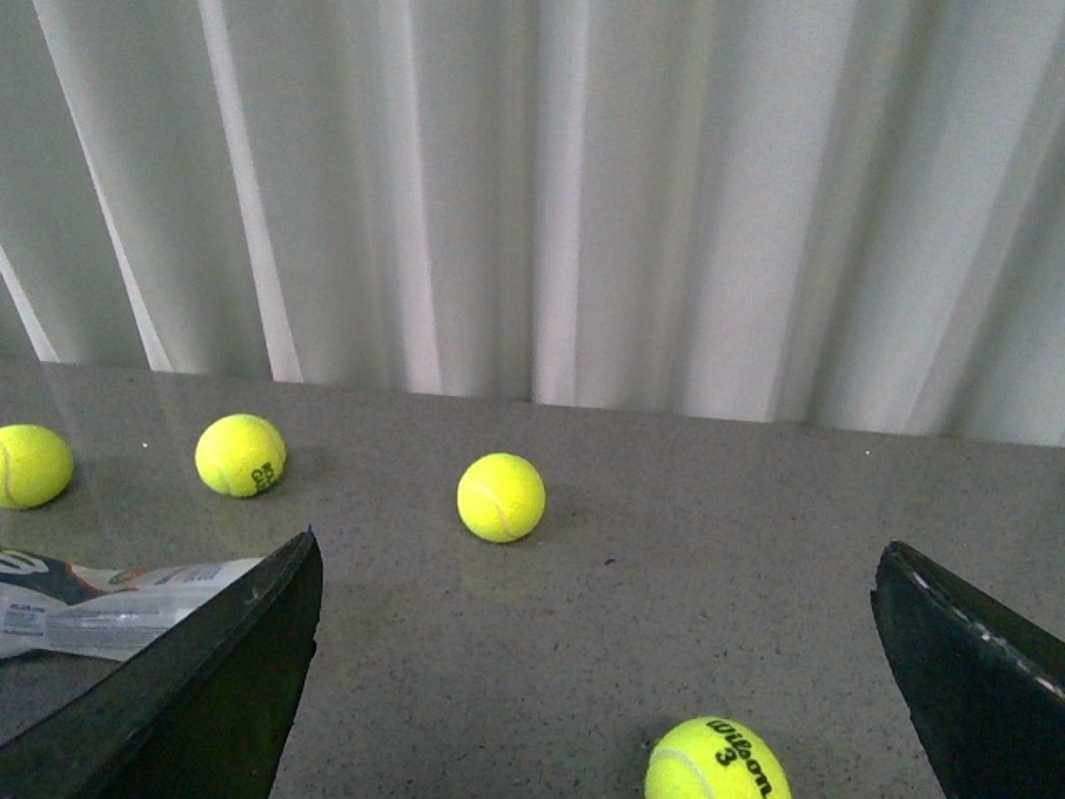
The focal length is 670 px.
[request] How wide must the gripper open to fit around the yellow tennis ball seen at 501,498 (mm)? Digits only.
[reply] 67
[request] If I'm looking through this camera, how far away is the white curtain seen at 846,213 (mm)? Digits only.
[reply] 605
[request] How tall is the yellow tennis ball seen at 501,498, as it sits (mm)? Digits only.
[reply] 63
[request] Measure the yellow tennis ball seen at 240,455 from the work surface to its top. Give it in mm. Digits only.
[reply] 64
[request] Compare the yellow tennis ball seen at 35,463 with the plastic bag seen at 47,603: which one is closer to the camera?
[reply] plastic bag
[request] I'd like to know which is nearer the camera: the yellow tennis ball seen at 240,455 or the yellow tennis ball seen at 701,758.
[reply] yellow tennis ball seen at 701,758
